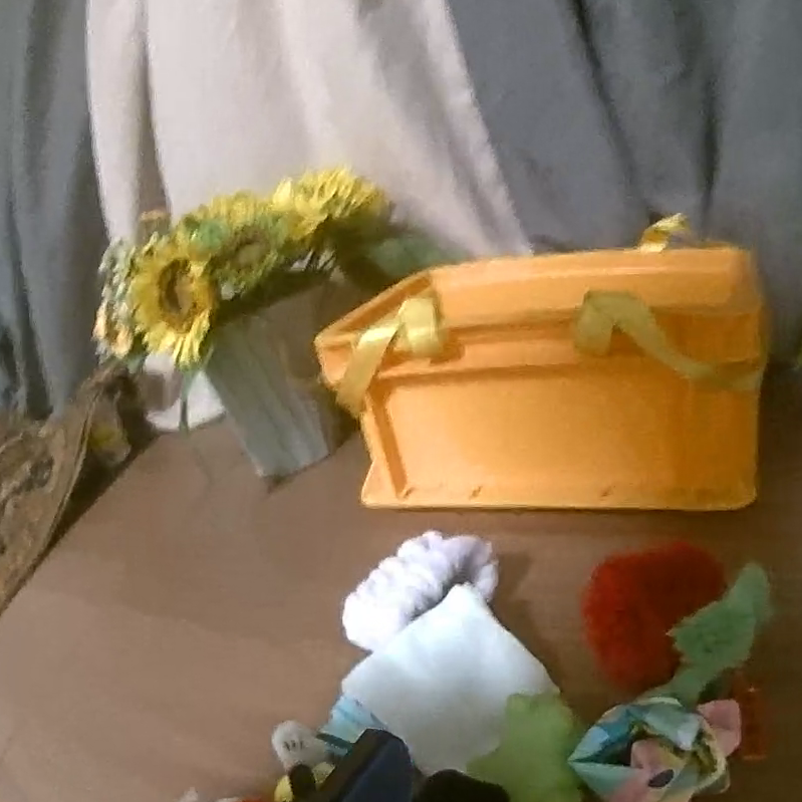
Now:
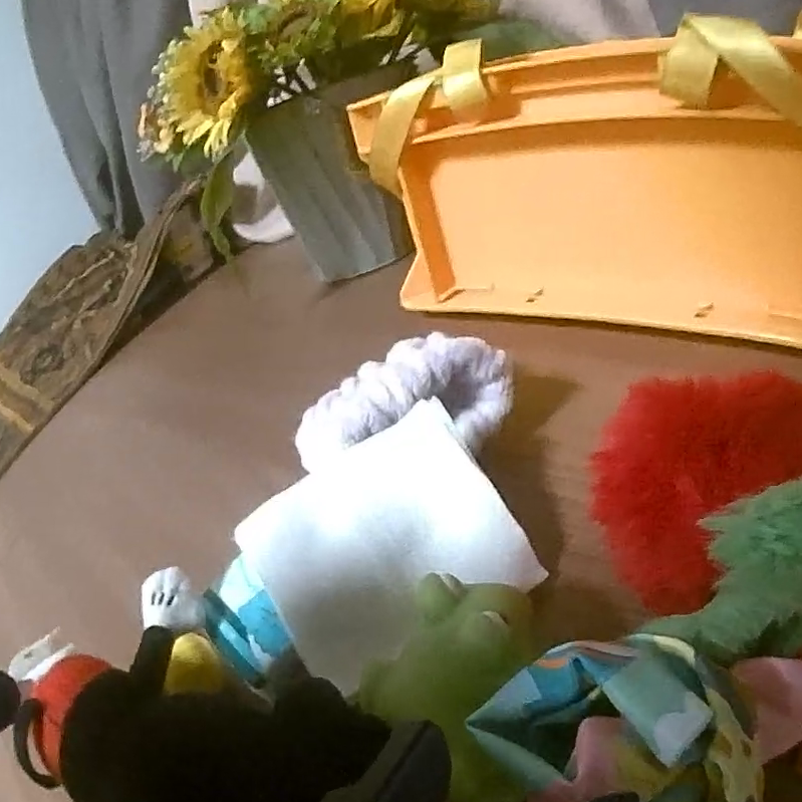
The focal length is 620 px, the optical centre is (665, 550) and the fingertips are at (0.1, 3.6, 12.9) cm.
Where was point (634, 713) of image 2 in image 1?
[664, 729]
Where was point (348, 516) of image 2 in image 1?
[426, 669]
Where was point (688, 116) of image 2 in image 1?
[592, 362]
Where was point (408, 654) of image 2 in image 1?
[506, 741]
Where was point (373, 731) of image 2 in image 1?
[498, 791]
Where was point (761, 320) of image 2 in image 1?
[648, 494]
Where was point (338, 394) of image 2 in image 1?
[374, 584]
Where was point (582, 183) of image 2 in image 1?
[512, 407]
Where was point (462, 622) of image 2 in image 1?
[544, 713]
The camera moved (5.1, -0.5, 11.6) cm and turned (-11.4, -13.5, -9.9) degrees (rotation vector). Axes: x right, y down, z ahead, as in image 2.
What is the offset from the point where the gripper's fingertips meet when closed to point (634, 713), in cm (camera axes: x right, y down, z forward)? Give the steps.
In image 1: (664, 729)
Lens distortion: small
Without the rotation = (664, 729) rotated by (11.4, 13.5, 9.9) degrees = (790, 613)
Disparity in x = 790 - 634 = 156 px
Pixels from centre = 790 - 665 = 125 px
Depth = (focal length · move right - pixels from centre · move ahead) / disparity = (620 · 5.1 - 125 · 11.6) / 156 = (3162 - 1450) / 156 = 1712 / 156 = 11.0 cm
Right of the camera = (x - centre x) · depth / focal length = (634 - 665) · 11.0 / 620 = -0.6 cm
Down from the camera = (y - centre y) · depth / focal length = (713 - 550) · 11.0 / 620 = 2.9 cm
Offset = (right, down, depth) - fingertips = (-0.6, 2.9, 11.0) - (0.1, 3.6, 12.9) = (-0.7, -0.7, -1.9) cm
Would the fingertips close on that exact spot? maybe
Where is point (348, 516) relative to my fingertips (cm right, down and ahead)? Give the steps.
In image 1: (426, 669)
Lens distortion: large, but it has little effect on this depth
Without the rotation = (426, 669) rotated by (11.4, 13.5, 9.9) degrees = (579, 513)
Disparity in x = 579 - 348 = 231 px
Pixels from centre = 579 - 665 = -86 px
Depth = (focal length · move right - pixels from centre · move ahead) / disparity = (620 · 5.1 - (-86) · 11.6) / 231 = (3162 - (-997.6)) / 231 = 4159.6 / 231 = 18.0 cm
Right of the camera ≈ -10.2 cm
Down from the camera ≈ -1.1 cm
Offset = (right, down, depth) - fingertips = (-10.2, -1.1, 18.0) - (0.1, 3.6, 12.9) = (-10.3, -4.7, 5.1) cm
Would the fingertips close on that exact spot? no
